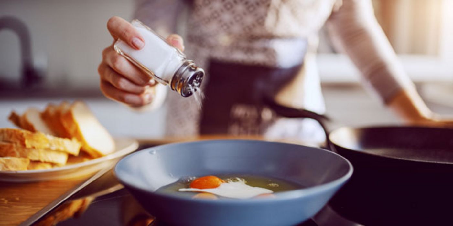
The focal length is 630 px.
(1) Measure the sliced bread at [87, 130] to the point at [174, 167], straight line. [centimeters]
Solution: 18.2
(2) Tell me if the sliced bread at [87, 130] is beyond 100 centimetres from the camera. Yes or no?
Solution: No
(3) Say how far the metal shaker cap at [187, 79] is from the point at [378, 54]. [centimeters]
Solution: 48.0
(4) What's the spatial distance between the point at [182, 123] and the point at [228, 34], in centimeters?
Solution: 18.2
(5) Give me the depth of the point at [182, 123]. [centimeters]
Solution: 108.7
